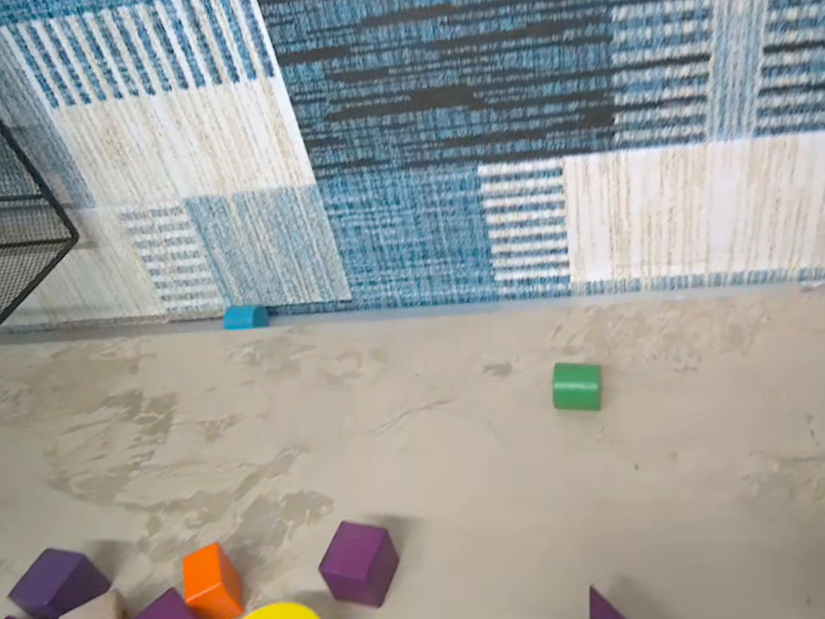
1. Estimate depth: the purple cube at (359, 566). Give it in mm.
Somewhere near 315 mm.
2. The purple cube at (359, 566) width, in mm?
38 mm wide.
